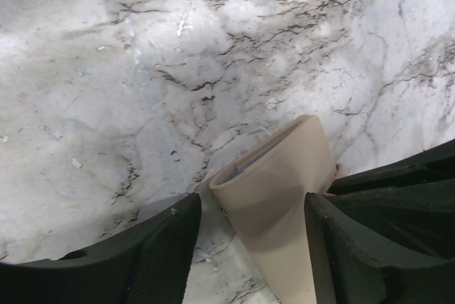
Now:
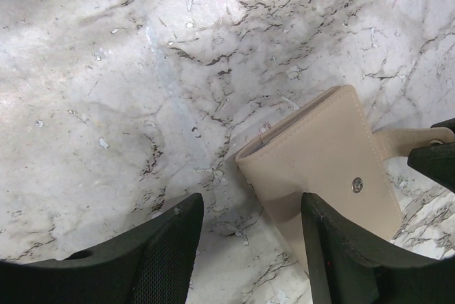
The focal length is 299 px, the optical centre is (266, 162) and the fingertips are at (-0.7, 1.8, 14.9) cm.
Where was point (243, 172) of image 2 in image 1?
[218, 198]
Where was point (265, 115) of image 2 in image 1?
[243, 142]
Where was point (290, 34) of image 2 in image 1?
[271, 67]
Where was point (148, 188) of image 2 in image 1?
[120, 212]
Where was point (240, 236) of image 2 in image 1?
[210, 263]
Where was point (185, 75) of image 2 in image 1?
[169, 98]
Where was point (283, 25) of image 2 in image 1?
[266, 59]
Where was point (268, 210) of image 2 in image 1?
[241, 234]
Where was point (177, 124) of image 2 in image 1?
[156, 147]
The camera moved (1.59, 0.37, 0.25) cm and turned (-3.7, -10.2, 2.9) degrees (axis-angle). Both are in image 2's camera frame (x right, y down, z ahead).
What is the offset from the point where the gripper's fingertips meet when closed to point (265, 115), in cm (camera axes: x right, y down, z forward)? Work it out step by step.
Match in image 1: (243, 142)
Lens distortion: small
With the camera's turn undone = (243, 142) rotated by (3.7, 10.2, -2.9) degrees = (295, 122)
Shift in x = 295 − 265 = 30 px
Pixels from centre = 295 − 266 = 29 px
Depth = (focal length × move right − pixels from centre × move ahead) / shift = (299 × 1.59 − 29 × 0.25) / 30 = (475.41 − 7.25) / 30 = 468.16 / 30 = 15.6 cm
Right of the camera = (x − centre x) × depth / focal length = (265 − 266) × 15.6 / 299 = -0.1 cm
Down from the camera = (y − centre y) × depth / focal length = (115 − 162) × 15.6 / 299 = -2.5 cm
Offset = (right, down, depth) − fingertips = (-0.1, -2.5, 15.6) − (-0.7, 1.8, 14.9) = (0.6, -4.3, 0.7) cm
Is that point where the fingertips would close? no
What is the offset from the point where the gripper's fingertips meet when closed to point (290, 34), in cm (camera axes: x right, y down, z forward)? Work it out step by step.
Match in image 1: (271, 67)
Lens distortion: small
With the camera's turn undone = (271, 67) rotated by (3.7, 10.2, -2.9) degrees = (320, 42)
Shift in x = 320 − 290 = 30 px
Pixels from centre = 320 − 266 = 54 px
Depth = (focal length × move right − pixels from centre × move ahead) / shift = (299 × 1.59 − 54 × 0.25) / 30 = (475.41 − 13.5) / 30 = 461.91 / 30 = 15.4 cm
Right of the camera = (x − centre x) × depth / focal length = (290 − 266) × 15.4 / 299 = 1.2 cm
Down from the camera = (y − centre y) × depth / focal length = (34 − 162) × 15.4 / 299 = -6.6 cm
Offset = (right, down, depth) − fingertips = (1.2, -6.6, 15.4) − (-0.7, 1.8, 14.9) = (1.9, -8.4, 0.5) cm
Is that point where the fingertips would close? no
